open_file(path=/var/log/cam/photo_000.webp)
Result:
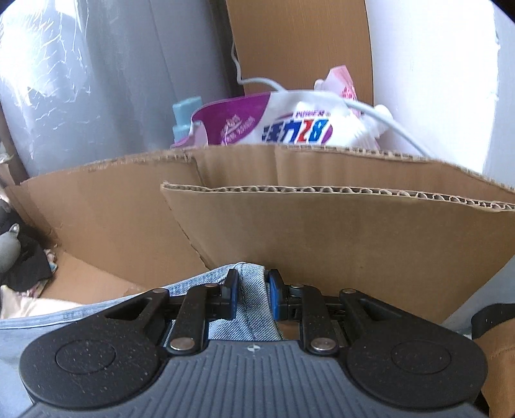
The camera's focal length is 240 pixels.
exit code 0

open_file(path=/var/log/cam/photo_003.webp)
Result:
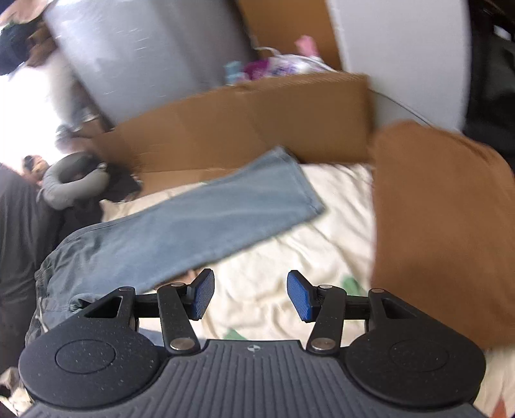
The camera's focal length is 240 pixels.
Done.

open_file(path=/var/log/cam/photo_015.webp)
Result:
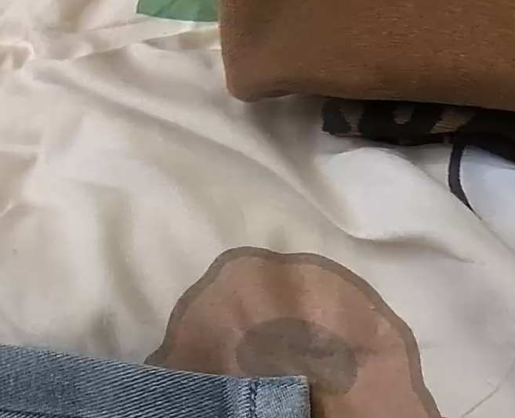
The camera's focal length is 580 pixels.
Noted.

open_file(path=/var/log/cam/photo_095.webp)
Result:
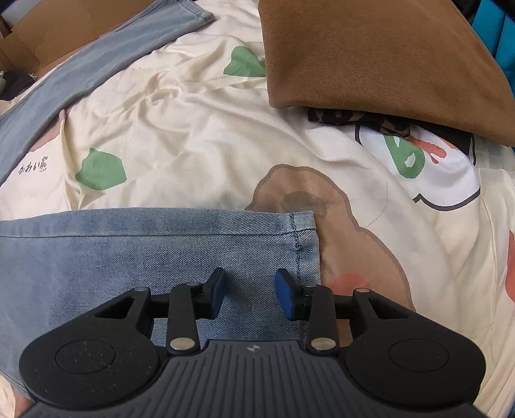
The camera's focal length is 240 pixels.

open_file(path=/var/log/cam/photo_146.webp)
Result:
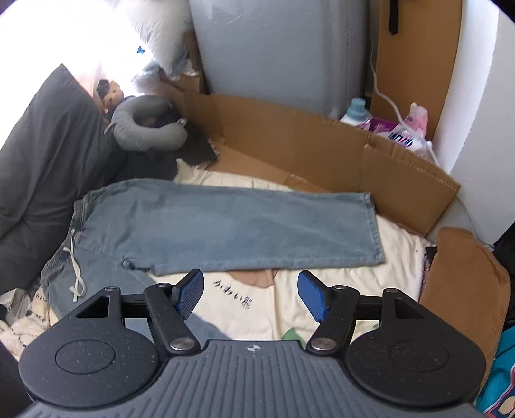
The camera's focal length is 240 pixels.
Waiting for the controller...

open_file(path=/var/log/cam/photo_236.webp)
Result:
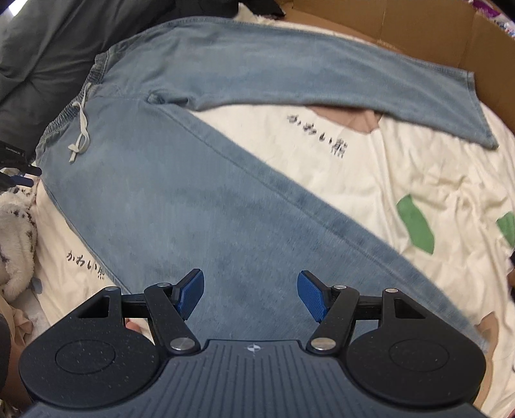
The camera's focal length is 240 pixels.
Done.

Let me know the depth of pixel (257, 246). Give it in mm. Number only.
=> 265
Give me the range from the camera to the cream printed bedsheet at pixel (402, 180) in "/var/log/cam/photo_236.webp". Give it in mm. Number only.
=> 279
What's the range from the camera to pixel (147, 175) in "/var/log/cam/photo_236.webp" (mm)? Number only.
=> 331
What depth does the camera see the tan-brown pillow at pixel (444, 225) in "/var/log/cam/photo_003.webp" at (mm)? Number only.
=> 208
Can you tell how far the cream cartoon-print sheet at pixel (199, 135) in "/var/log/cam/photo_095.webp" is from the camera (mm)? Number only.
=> 195
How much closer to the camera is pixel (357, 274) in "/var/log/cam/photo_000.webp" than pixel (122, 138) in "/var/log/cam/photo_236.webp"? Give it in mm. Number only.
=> 251
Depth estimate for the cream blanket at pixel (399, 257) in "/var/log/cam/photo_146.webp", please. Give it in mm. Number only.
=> 503
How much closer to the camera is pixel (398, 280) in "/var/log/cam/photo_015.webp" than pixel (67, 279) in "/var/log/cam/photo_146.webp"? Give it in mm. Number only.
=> 407
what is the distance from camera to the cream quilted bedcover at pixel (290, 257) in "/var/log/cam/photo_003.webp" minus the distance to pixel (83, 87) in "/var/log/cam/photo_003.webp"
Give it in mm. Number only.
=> -180
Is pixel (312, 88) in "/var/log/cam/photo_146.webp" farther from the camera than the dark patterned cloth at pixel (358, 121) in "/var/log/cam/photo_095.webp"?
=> Yes
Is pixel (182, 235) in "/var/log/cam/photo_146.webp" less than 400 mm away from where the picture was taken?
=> No
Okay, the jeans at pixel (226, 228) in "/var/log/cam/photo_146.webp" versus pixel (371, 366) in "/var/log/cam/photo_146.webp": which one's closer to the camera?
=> pixel (371, 366) in "/var/log/cam/photo_146.webp"
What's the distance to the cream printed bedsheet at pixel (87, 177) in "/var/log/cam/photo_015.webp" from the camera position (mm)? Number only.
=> 180
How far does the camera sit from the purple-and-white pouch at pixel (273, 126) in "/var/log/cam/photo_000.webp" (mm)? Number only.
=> 198
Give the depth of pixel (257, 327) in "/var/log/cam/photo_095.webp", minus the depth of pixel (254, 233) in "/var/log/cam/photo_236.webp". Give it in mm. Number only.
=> -153
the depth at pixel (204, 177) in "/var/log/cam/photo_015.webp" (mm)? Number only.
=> 175
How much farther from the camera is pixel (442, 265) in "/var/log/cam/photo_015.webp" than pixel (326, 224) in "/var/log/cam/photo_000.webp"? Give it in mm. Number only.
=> 35
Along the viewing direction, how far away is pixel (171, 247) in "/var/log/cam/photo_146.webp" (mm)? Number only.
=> 609
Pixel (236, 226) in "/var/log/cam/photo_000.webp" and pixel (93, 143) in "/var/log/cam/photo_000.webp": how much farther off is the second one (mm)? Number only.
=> 162
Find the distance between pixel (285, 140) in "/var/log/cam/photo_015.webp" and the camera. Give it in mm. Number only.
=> 179
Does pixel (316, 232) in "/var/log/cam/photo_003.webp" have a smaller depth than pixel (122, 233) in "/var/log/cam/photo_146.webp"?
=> Yes
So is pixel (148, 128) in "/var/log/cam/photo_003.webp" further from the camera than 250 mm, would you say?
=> Yes
